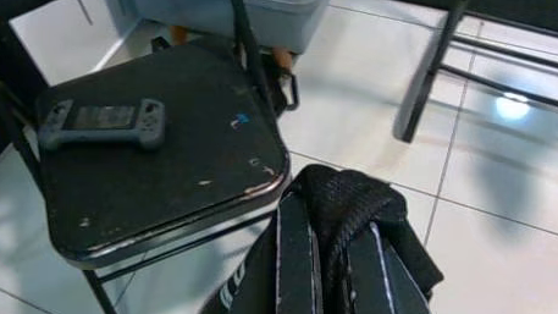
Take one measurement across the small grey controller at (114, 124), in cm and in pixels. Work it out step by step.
Real span ≈ 19.5 cm
Edges: (43, 124), (164, 124)
Apparent span = 164 − 43 = 121 px
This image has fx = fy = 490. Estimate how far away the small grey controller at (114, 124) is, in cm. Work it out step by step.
Depth = focal length × real span / apparent span = 490 × 19.5 / 121 = 79.0 cm
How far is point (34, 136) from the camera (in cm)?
81.2
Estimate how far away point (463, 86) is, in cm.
123.5
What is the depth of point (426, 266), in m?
0.108
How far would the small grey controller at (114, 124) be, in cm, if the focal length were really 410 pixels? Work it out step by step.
Depth = focal length × real span / apparent span = 410 × 19.5 / 121 = 66.1 cm
